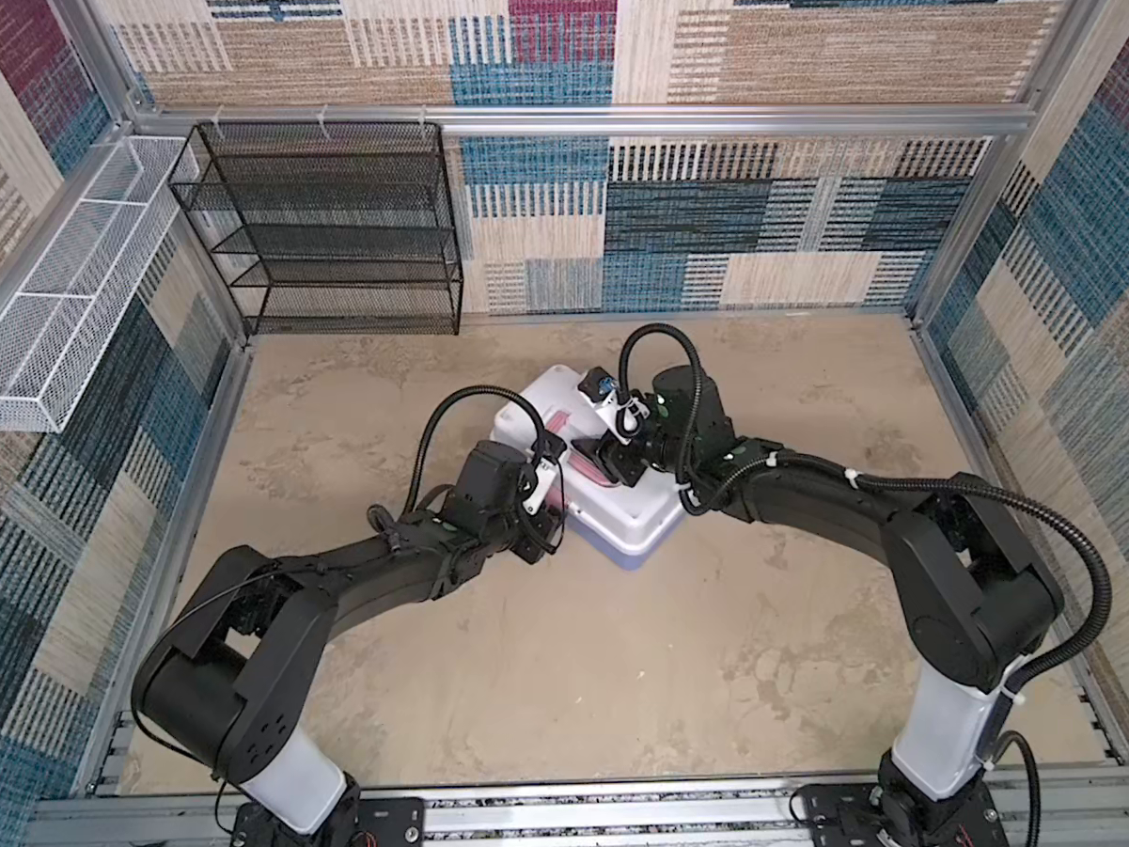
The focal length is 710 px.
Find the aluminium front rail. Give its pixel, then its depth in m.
(129, 842), 0.757 m
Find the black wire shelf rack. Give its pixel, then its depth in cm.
(316, 228), 112.9 cm
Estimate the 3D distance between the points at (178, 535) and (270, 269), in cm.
43.2
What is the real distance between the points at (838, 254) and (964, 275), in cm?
19.6
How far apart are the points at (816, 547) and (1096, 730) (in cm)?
35.7
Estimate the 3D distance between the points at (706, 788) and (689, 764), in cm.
3.4
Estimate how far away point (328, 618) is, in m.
0.477
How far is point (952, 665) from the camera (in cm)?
50.8
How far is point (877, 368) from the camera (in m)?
1.169
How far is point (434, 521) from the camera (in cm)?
69.8
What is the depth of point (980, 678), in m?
0.508
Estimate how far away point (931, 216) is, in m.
1.132
